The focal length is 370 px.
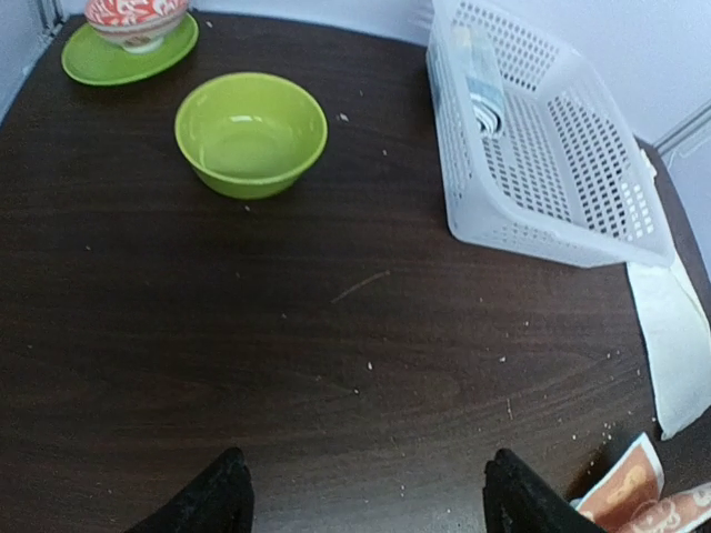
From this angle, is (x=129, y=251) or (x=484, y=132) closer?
(x=129, y=251)

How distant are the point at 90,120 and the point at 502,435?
0.46 metres

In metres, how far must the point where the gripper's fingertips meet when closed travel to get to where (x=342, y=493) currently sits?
0.16

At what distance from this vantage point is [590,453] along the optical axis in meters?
0.30

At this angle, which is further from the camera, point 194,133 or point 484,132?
point 484,132

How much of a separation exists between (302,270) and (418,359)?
0.363ft

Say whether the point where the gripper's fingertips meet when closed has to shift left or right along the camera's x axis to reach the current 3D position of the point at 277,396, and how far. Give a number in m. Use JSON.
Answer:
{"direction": "left", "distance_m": 0.060}

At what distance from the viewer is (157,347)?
0.730ft

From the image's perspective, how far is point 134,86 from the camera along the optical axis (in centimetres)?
28.7

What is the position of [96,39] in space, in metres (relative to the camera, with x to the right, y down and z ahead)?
(-0.294, -0.260, 0.278)

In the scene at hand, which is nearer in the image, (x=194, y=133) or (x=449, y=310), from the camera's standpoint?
(x=194, y=133)

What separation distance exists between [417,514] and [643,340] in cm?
36.3

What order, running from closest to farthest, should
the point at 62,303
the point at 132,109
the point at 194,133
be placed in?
the point at 62,303 < the point at 194,133 < the point at 132,109

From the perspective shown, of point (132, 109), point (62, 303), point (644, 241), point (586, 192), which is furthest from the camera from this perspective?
point (586, 192)

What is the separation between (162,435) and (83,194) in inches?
7.75

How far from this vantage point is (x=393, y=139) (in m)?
0.35

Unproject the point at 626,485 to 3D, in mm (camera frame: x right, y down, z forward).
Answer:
(263, 210, 273)

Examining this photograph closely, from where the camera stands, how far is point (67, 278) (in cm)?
21.4

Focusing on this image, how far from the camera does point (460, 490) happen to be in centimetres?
25.0

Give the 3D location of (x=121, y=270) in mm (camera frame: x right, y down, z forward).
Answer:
(-175, -5, 231)

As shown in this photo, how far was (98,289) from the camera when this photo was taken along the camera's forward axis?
0.723ft

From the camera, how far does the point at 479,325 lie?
1.009 ft

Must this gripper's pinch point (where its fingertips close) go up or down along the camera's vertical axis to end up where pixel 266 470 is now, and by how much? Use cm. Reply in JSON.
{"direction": "down", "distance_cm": 7.4}

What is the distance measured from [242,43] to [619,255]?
1.411ft

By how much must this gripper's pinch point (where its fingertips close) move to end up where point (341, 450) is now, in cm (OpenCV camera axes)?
(-1.7, 6.6, 14.4)

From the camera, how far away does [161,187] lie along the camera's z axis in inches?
10.33

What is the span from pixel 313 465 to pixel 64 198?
28.2 cm
